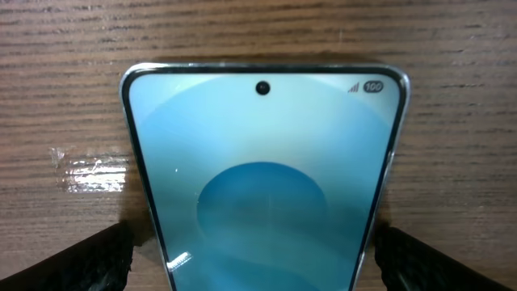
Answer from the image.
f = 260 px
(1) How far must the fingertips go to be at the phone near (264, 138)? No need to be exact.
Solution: About 4 cm straight-line.
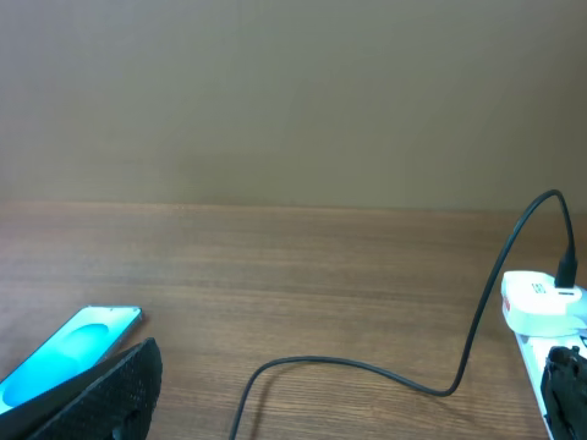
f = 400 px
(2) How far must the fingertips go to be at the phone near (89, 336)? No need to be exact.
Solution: About 37 cm straight-line.
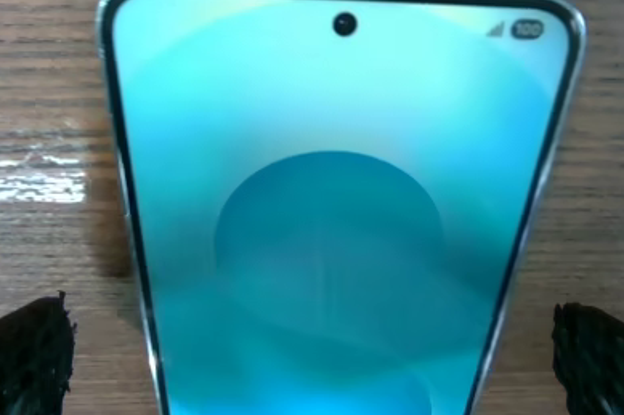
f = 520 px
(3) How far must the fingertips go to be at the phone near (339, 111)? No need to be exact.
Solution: About 4 cm straight-line.
